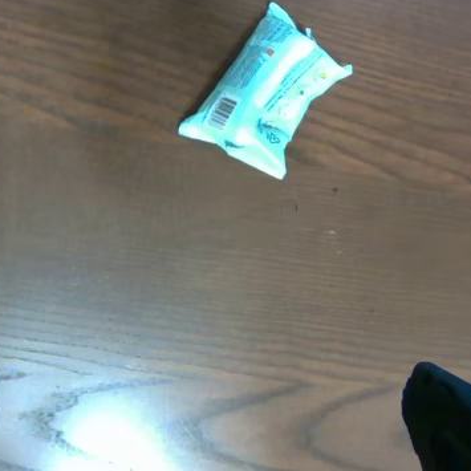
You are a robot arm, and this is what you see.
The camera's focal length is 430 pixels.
(1) Operator check: the barcode left or right of TCP?
Solution: right
(2) What side-to-side motion aligns the claw with the teal packet?
Solution: 6.4 cm right
(3) Along the tool's pointing axis, how far past the tip is the teal packet?
Solution: 26.8 cm
(4) How far back from the lens is the barcode?
Solution: 30.9 cm
